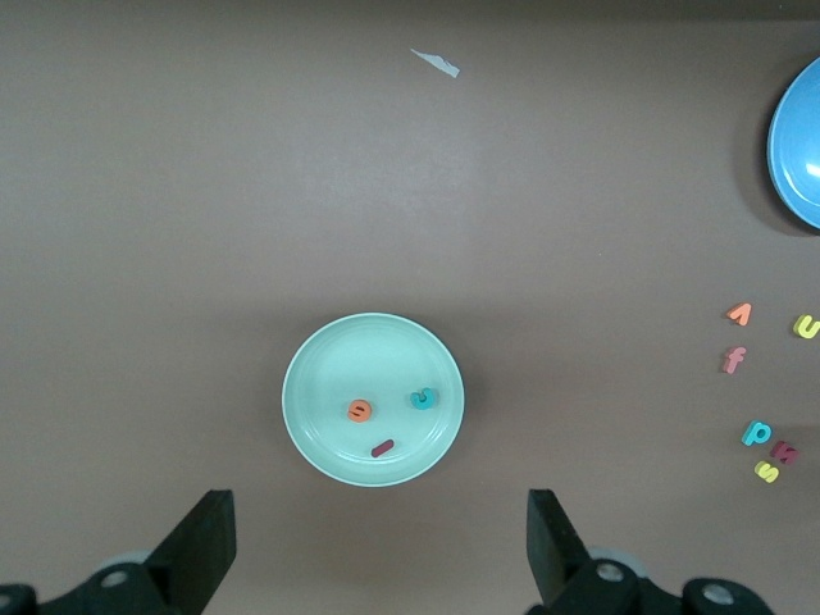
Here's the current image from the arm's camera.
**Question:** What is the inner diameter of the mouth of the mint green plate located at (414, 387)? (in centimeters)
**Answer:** 18.6

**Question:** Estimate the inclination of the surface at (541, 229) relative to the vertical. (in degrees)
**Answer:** 90

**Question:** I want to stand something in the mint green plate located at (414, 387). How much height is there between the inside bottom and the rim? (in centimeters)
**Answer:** 2.1

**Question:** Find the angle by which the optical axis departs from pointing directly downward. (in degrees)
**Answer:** 9

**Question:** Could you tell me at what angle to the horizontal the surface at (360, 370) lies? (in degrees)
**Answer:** 1

